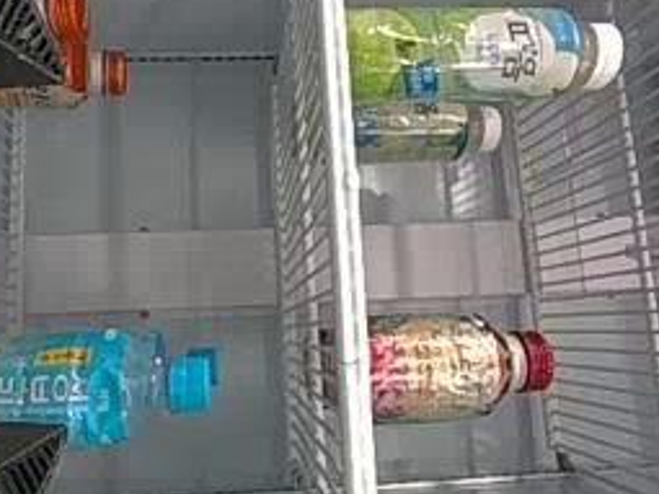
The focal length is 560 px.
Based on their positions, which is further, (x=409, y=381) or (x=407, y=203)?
(x=407, y=203)

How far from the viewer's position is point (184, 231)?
1.992 ft

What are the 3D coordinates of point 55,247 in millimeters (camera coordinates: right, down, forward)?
(-294, 0, 574)

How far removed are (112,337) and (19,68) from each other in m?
0.190

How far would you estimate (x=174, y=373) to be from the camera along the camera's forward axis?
30.8cm

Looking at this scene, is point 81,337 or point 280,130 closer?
point 81,337

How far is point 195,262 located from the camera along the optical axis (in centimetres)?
60.4

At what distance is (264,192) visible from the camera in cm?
64.1

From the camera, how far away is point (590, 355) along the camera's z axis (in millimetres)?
636

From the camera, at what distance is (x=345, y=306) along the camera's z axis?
0.265 metres

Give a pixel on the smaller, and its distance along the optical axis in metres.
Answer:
(409, 130), 0.479 metres

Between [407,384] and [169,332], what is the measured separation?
0.343 metres

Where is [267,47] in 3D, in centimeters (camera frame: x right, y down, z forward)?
(-6.8, -21.5, 60.2)

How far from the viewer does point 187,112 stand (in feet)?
2.069

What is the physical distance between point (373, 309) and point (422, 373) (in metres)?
0.301

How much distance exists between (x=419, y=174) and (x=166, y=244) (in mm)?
300

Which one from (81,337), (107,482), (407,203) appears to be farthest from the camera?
(407,203)

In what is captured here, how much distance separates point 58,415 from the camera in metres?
0.278

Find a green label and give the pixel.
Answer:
(401, 55)
